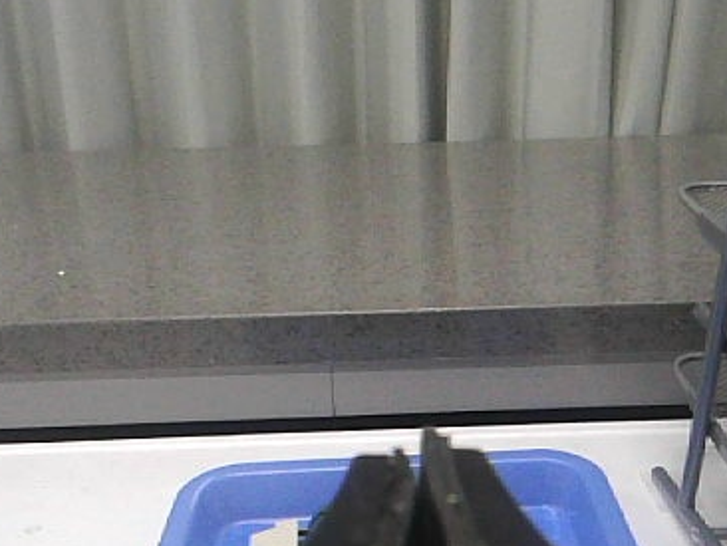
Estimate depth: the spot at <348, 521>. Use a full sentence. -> From the viewpoint of this photo, the spot at <348, 521> is 9.7 centimeters away.
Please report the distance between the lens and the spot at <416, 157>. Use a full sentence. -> Looking through the camera, the spot at <416, 157> is about 115.9 centimeters away.
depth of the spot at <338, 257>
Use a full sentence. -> The depth of the spot at <338, 257> is 82.3 centimeters.
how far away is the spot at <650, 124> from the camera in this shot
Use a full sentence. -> Measured from the camera, the spot at <650, 124> is 122.1 centimeters away.
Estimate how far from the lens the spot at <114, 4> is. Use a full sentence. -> The spot at <114, 4> is at a depth of 121.8 centimeters.
